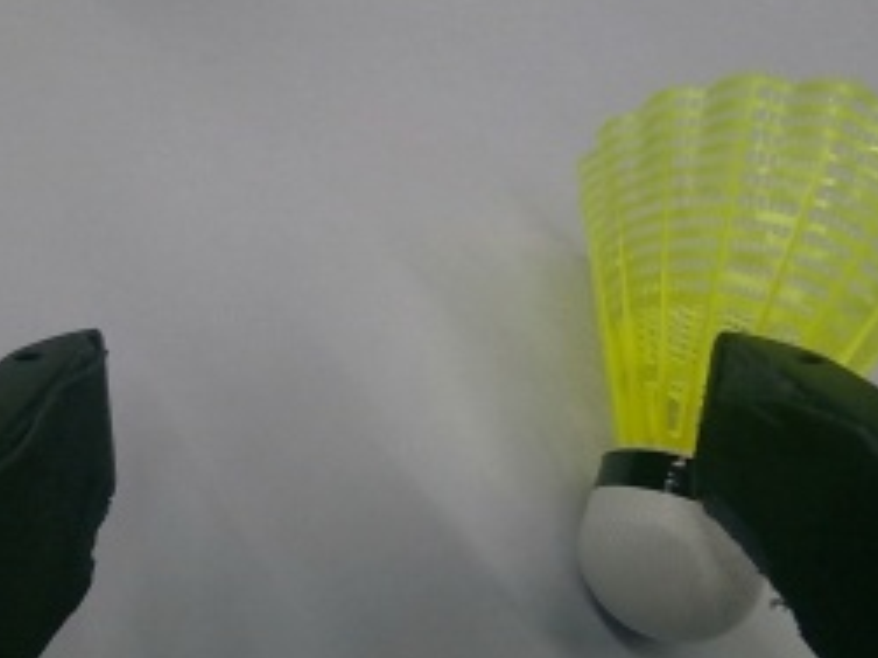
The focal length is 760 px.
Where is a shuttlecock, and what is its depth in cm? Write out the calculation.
Position in the image: (785, 208)
Endpoints: (582, 525), (850, 81)
Size in the image = √((850 − 582)² + (525 − 81)²) = 519 px
True size ≈ 7.6 cm
Depth = focal length × true size ÷ size in the image = 760 × 7.6 ÷ 519 = 11.1 cm
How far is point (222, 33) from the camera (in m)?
0.194
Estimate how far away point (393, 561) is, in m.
0.122
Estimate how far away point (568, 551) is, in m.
0.128
